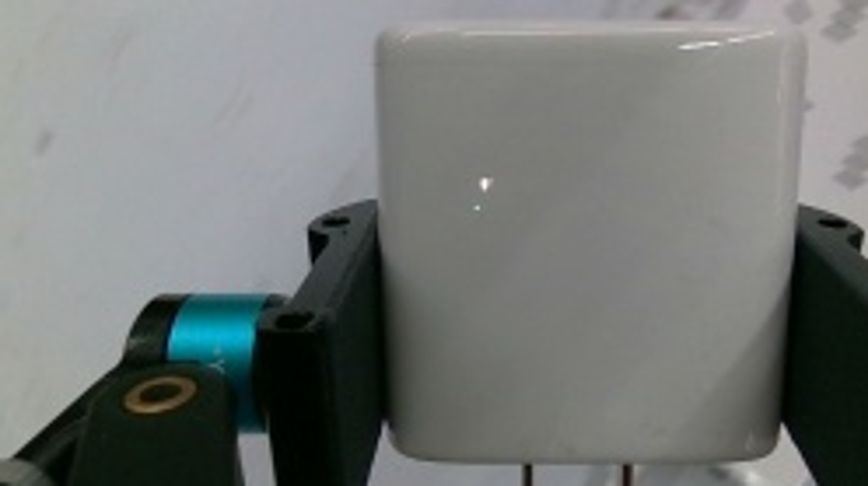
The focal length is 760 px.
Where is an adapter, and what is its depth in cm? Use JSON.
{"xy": [586, 141], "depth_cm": 8.7}
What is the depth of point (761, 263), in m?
0.090
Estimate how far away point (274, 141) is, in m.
0.272
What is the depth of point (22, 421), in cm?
25.4
